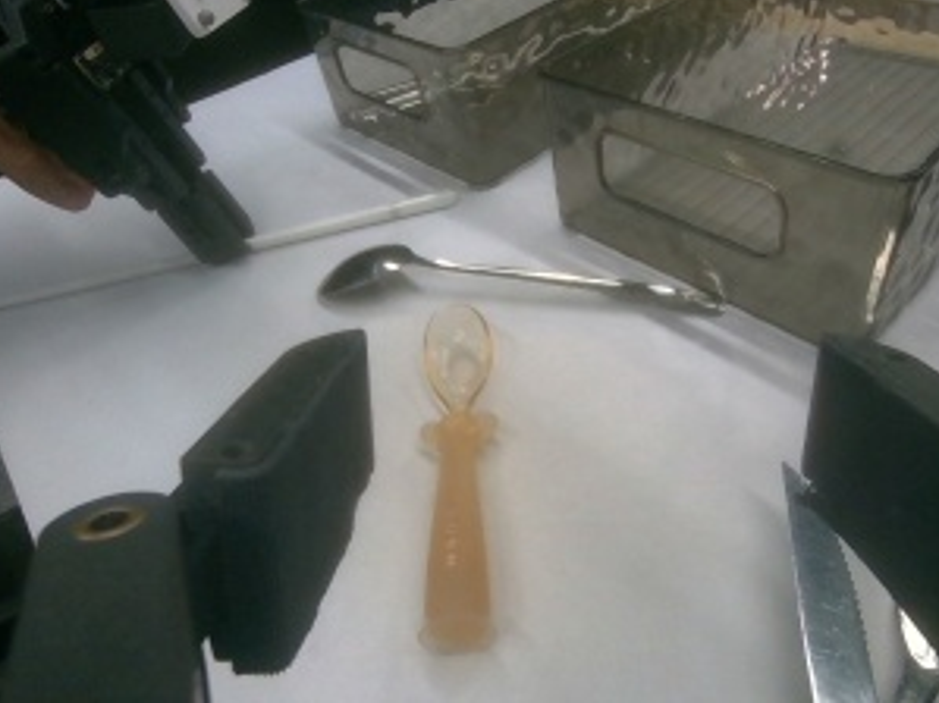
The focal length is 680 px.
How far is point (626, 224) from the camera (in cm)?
29.2
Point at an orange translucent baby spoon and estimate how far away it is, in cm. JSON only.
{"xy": [460, 349], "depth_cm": 27.7}
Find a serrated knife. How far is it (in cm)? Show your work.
Position in the image: (824, 591)
Opposite edges: (797, 588), (850, 580)
Span in pixels = √((850 - 797)² + (588 - 580)²) = 54 px
Real span ≈ 1.4 cm
Depth = focal length × real span / span in pixels = 680 × 1.4 / 54 = 17.6 cm
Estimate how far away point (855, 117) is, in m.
0.366
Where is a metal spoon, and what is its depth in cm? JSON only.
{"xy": [378, 265], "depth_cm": 31.9}
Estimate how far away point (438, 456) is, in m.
0.240
